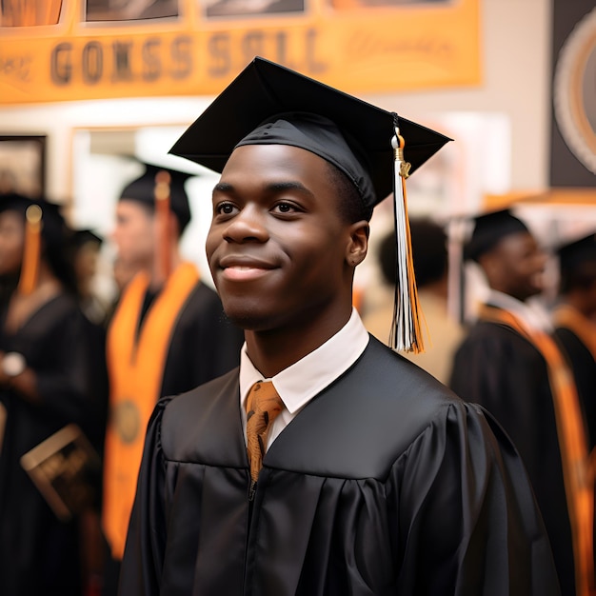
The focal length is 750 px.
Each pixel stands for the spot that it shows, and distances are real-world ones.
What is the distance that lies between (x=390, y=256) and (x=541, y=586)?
189cm

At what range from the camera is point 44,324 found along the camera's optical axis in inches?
130

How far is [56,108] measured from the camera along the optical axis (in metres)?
3.18

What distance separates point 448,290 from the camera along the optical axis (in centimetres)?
317

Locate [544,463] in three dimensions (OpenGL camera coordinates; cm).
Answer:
(99, -67, -304)

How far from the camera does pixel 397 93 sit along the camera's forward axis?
9.95ft

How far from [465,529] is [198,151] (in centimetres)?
98

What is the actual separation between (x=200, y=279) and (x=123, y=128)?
72 centimetres

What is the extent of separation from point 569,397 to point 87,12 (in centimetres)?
252

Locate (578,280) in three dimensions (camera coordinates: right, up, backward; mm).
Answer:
(1175, 74, -3154)

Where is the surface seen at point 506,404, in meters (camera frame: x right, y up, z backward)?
(0.85, -0.43, -3.06)

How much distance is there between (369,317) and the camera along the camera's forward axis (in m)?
3.14

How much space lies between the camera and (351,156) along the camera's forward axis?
4.71ft

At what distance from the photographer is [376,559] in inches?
49.6

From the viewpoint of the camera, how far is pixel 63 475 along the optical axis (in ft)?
10.7

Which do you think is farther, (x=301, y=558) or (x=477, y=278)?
(x=477, y=278)

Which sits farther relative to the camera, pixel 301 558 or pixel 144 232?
pixel 144 232

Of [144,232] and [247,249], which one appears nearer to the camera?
[247,249]

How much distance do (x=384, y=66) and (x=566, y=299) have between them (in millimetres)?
1230

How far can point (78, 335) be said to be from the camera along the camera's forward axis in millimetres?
3312

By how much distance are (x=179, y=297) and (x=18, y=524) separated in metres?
1.20
